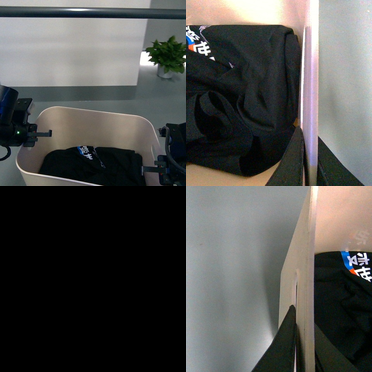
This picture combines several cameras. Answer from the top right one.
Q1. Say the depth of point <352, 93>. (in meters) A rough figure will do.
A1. 0.30 meters

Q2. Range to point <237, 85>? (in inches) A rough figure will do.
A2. 10 inches

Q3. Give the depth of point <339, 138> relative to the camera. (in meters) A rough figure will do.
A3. 0.29 meters

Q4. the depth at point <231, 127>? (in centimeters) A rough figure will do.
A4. 25 centimeters

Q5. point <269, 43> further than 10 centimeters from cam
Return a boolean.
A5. True

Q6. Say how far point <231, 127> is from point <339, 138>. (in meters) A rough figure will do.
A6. 0.20 meters

